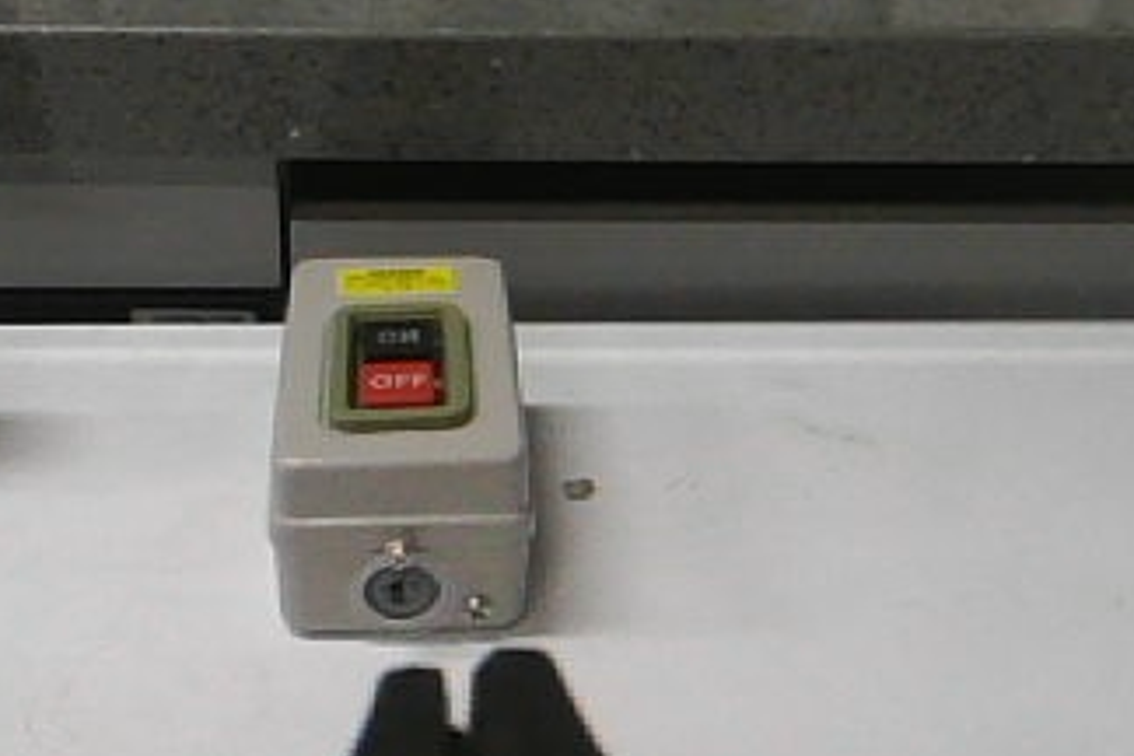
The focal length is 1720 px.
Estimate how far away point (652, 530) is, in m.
0.44
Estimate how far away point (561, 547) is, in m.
0.43
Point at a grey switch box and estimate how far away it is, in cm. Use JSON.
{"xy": [404, 456], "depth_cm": 37.5}
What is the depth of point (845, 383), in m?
0.50
